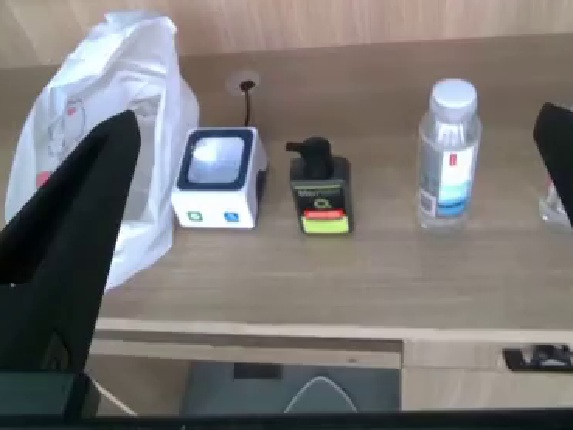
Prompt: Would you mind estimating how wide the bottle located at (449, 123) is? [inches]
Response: 2.0 inches

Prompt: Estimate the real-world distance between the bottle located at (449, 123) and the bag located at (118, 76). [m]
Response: 0.488 meters

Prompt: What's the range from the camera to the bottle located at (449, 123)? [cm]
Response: 44.3 centimeters

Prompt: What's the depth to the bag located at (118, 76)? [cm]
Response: 72.4 centimeters

